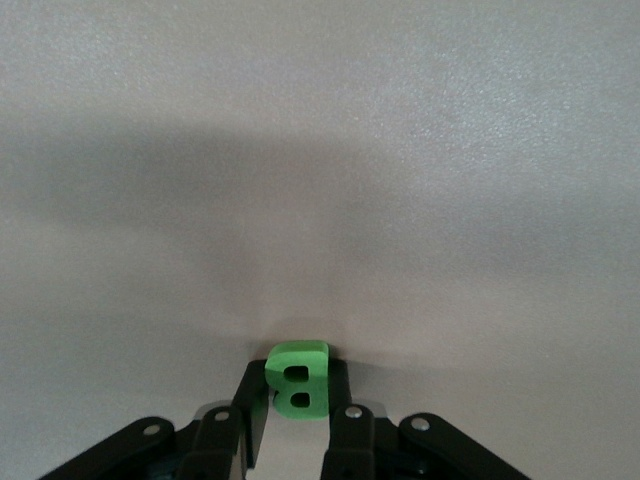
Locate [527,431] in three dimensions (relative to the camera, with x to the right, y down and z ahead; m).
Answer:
(0.088, 0.082, 0.164)

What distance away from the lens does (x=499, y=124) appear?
133mm

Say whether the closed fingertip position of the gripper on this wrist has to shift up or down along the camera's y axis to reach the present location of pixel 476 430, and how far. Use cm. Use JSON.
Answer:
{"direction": "down", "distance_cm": 2.1}

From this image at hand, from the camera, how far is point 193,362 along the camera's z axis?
15.8 centimetres

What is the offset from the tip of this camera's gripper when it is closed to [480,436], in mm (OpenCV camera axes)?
(79, 24, 2)

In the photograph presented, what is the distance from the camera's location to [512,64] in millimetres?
128

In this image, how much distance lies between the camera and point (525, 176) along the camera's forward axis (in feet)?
0.450

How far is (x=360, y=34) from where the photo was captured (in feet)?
0.414

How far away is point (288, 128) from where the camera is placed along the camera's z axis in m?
0.134

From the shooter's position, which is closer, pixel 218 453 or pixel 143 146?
pixel 218 453

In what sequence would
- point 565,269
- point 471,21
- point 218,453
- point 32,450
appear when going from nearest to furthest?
point 218,453 < point 471,21 < point 565,269 < point 32,450

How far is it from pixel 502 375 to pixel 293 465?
0.098 metres

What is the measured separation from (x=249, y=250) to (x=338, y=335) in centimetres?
4.9

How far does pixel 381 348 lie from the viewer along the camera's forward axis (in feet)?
0.509

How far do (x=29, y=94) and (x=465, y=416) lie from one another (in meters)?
0.206

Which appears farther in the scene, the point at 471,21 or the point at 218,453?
the point at 471,21

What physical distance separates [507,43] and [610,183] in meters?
0.062

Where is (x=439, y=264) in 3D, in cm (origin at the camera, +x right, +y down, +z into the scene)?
(4.4, 0.9, 14.6)

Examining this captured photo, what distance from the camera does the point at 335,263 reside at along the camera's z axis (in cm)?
14.6

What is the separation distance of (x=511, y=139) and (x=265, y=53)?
0.293 feet

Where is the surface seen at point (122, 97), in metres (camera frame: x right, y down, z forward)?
(-0.069, -0.050, 0.132)

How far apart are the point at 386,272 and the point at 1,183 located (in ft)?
0.477

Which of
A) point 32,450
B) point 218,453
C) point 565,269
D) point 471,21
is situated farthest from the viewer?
point 32,450

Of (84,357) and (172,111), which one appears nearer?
(172,111)

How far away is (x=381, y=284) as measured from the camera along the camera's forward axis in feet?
0.486

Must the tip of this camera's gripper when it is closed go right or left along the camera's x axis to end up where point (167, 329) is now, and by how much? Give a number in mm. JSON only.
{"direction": "left", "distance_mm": 51}

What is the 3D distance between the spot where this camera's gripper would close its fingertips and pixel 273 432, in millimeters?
25
